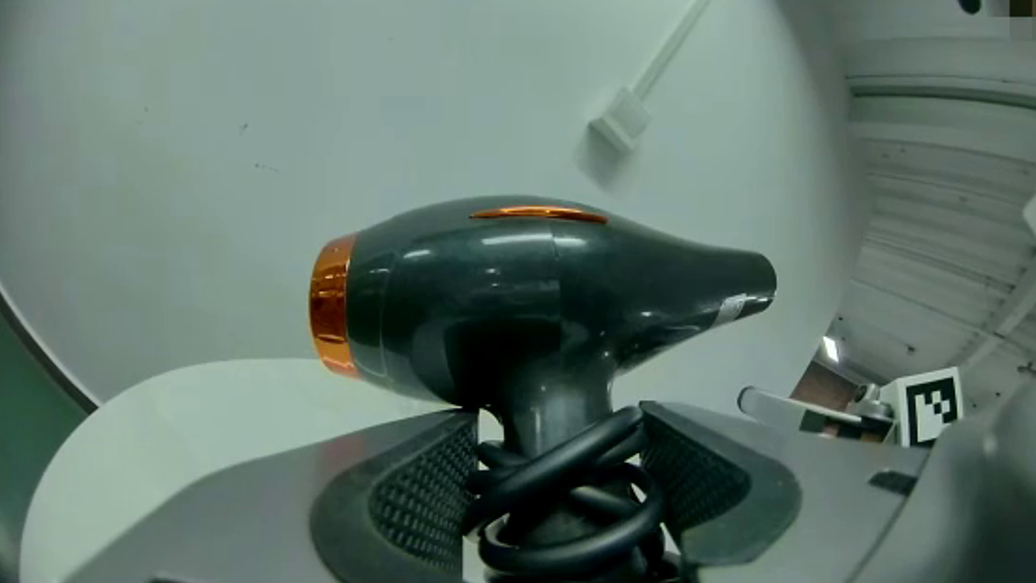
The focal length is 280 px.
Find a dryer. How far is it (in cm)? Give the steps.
Position in the image: (521, 294)
Endpoints: (506, 425), (564, 207)
Span in the image = sqrt((564 - 506)^2 + (425 - 207)^2) = 226 px
Actual span: about 8.7 cm
Distance = focal length * actual span / span in the image = 280 * 8.7 / 226 = 10.8 cm
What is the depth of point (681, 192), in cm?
60.6
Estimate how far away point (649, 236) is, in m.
0.117
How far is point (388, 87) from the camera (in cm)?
33.8
